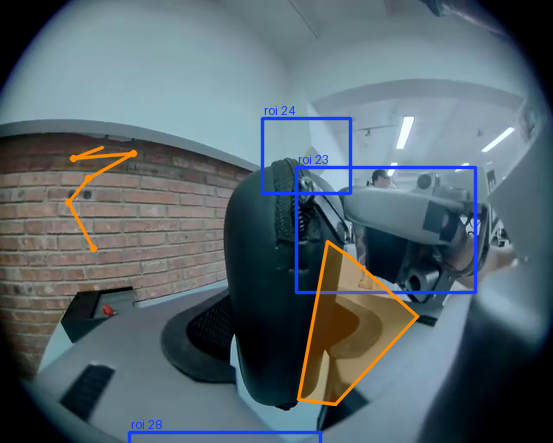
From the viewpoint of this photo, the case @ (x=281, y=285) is 63 mm away.
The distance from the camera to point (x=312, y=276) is 62 mm.
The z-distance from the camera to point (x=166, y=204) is 473 mm.
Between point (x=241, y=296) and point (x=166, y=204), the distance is 616 mm.
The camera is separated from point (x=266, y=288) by 65 mm.
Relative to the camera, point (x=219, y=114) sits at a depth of 511 mm.
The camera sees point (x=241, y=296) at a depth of 71 mm.
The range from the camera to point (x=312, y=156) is 941 mm.
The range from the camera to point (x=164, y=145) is 438 mm.
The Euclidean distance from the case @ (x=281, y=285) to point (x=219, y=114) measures 766 mm.
